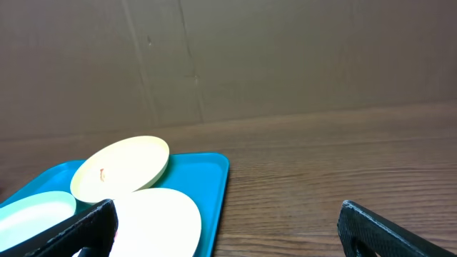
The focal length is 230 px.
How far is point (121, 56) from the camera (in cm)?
60.3
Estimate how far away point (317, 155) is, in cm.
42.5
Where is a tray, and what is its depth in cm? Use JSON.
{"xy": [196, 174], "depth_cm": 43.1}
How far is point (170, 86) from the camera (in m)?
0.618
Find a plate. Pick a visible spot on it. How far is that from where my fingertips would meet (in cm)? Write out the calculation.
Where the fingertips would meet: at (225, 212), depth: about 9.5 cm
Plate: at (126, 167), depth: about 47.2 cm
Forward = object depth - fingertip depth = 47.2 - 9.5 = 37.7 cm
Right of the fingertips: about -20.5 cm
Down from the fingertips: about 4.7 cm
Straight-line distance = sqrt(forward^2 + right^2 + down^2) = sqrt(37.7^2 + (-20.5)^2 + 4.7^2) = 43.2 cm
